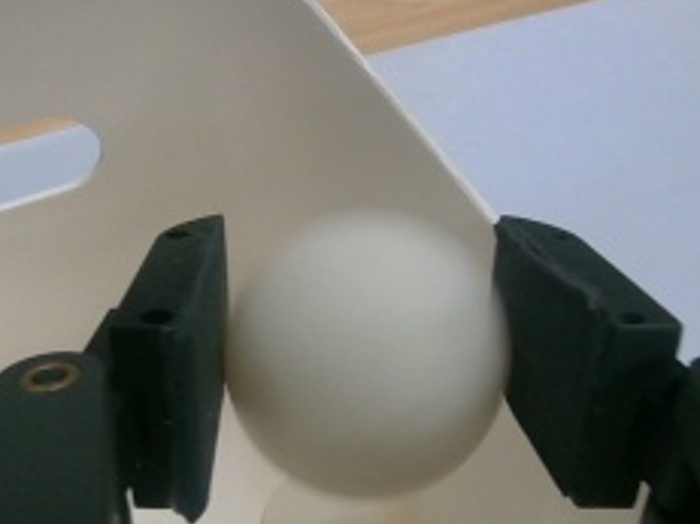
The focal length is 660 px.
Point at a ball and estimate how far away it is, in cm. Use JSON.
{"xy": [368, 355], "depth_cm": 9.4}
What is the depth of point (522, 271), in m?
0.10
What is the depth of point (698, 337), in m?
0.28
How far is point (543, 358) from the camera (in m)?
0.09
